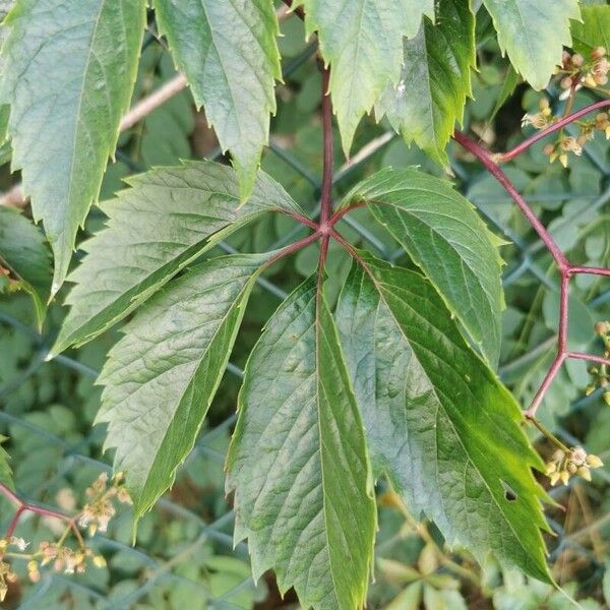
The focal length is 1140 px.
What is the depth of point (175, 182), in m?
0.312
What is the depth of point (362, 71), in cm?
26.3
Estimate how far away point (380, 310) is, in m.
0.308
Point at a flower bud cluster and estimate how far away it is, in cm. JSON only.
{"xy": [103, 502], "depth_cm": 37.5}
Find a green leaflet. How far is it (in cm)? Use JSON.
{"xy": [440, 418], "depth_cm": 30.5}
